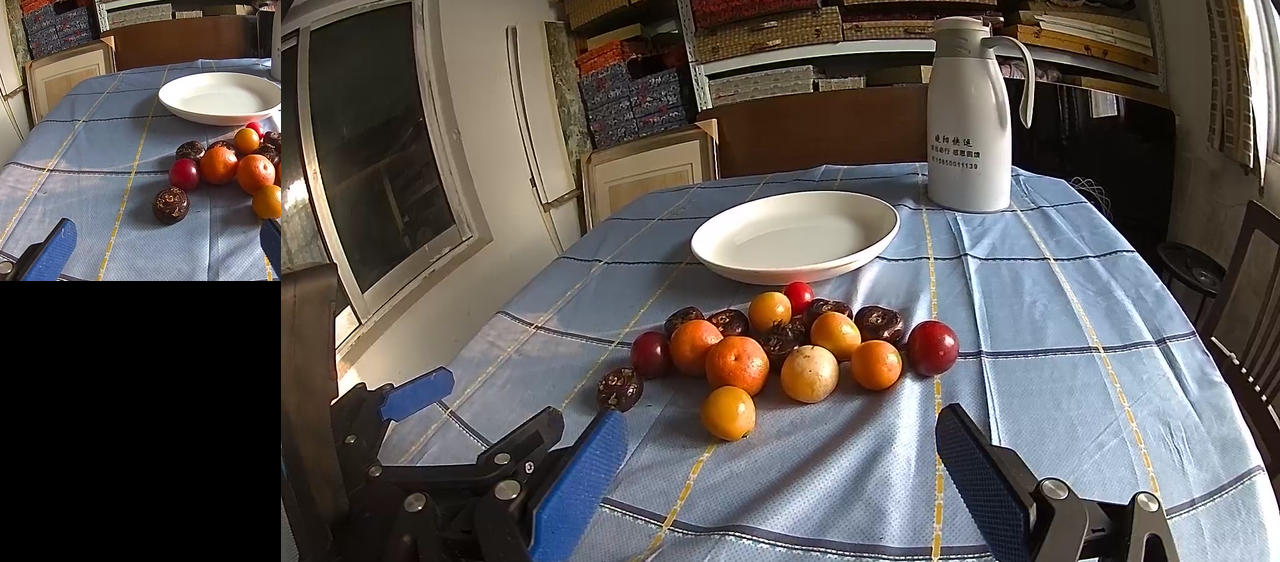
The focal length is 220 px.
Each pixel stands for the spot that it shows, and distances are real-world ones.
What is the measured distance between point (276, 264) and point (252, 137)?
230 mm

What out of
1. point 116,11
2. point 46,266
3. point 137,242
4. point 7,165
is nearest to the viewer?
point 46,266

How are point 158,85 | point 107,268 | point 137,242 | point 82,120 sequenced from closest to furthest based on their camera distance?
point 107,268
point 137,242
point 82,120
point 158,85

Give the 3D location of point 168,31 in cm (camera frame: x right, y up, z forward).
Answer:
(14.6, 65.0, 121.2)

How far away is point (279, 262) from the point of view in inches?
2.90

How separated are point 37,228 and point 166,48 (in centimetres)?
123.6

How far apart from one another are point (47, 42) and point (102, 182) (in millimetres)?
1477

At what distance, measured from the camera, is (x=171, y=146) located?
1.133ft

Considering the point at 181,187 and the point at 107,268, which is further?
the point at 181,187

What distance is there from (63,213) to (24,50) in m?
1.568

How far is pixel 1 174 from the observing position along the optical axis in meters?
0.354

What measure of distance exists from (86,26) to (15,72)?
1.877 ft

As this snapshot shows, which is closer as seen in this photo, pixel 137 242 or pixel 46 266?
pixel 46 266

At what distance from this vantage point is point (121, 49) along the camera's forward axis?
1.295 metres

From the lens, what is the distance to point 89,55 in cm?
128.4

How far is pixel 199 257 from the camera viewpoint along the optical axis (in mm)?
182

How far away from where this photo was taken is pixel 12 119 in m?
1.342

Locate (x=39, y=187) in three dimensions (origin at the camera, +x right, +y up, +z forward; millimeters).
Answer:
(-159, -70, 319)

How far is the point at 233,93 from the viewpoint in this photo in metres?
0.462

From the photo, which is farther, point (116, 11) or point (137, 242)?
point (116, 11)

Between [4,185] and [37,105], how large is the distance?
125.0cm

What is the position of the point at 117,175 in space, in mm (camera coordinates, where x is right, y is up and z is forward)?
(-33, -48, 312)

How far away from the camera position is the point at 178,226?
220mm
